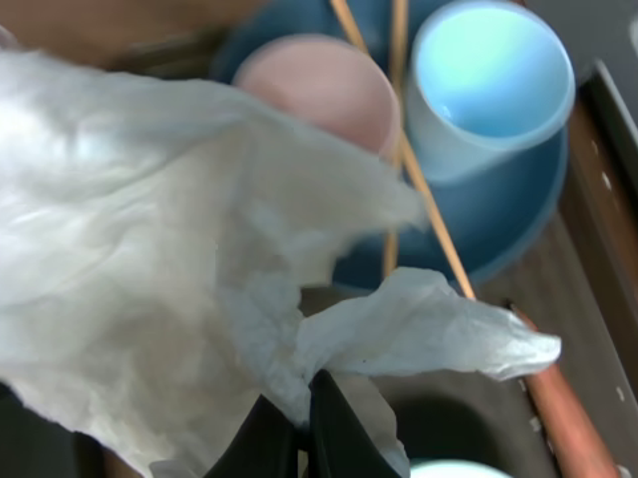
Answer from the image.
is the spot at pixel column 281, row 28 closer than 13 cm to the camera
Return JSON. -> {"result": false}
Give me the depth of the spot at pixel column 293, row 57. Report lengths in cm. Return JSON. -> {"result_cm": 20.4}
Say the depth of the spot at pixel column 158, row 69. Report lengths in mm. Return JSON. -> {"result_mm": 292}
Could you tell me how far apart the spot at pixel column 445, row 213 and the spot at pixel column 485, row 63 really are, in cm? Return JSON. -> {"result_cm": 8.8}
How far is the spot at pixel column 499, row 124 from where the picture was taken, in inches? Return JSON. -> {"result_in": 9.5}
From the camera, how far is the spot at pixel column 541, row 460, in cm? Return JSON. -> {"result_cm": 25.4}
